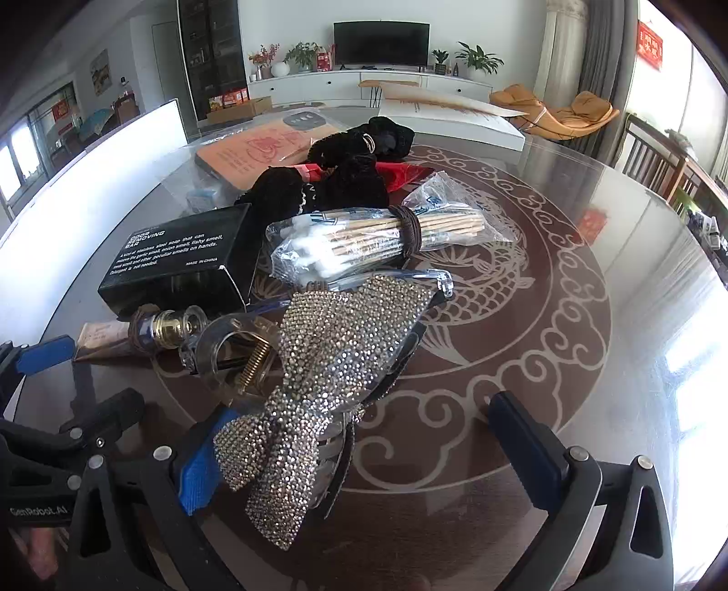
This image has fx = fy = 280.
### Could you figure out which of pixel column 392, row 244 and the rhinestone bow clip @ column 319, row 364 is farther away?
pixel column 392, row 244

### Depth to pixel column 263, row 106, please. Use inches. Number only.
82.9

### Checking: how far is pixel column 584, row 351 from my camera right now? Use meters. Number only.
0.126

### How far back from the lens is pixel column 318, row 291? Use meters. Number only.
0.093

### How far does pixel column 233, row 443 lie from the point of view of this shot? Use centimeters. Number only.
6.9

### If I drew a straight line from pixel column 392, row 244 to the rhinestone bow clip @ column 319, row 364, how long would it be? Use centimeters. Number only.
8.7

